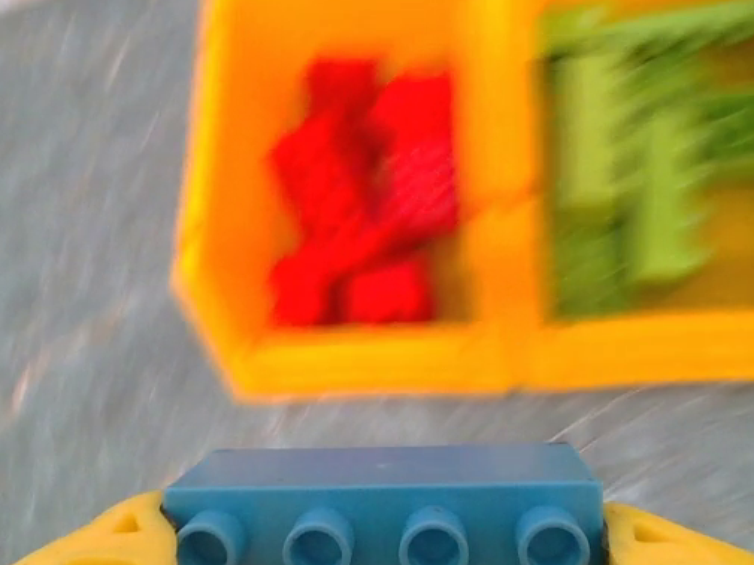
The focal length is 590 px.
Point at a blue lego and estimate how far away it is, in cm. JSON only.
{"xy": [335, 564], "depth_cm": 7.6}
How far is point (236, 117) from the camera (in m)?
0.242
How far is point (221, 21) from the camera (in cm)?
24.0
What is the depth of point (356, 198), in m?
0.241
